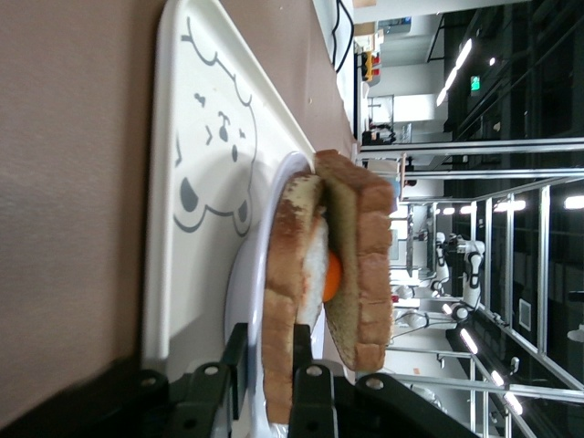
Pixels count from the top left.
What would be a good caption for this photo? A robot gripper reaches toward an egg sandwich beside a tray with a cartoon animal face.
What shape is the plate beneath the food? Round
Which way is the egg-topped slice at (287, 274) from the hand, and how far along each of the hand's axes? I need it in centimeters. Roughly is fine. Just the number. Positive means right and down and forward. [1, -3, 2]
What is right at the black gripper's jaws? Sliced bread
